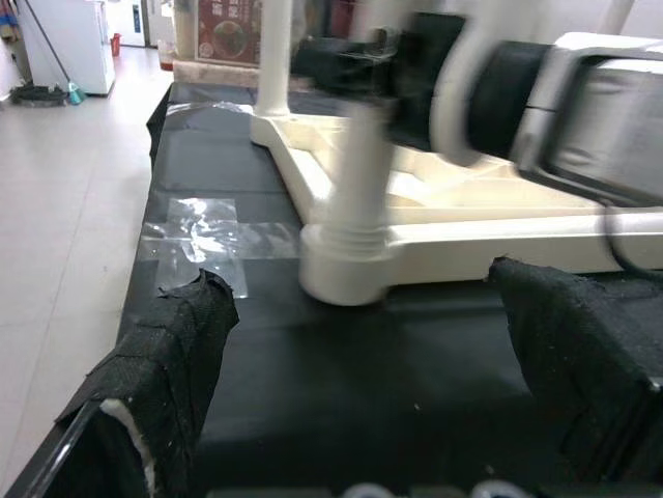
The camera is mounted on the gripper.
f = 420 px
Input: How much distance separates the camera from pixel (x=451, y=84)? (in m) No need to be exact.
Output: approx. 0.16 m
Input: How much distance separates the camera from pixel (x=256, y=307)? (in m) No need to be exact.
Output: approx. 0.26 m
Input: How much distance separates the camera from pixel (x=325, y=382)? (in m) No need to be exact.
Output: approx. 0.22 m
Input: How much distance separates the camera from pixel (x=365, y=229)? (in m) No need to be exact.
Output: approx. 0.24 m
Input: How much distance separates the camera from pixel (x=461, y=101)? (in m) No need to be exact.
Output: approx. 0.16 m
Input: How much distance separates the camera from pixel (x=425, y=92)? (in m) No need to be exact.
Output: approx. 0.18 m
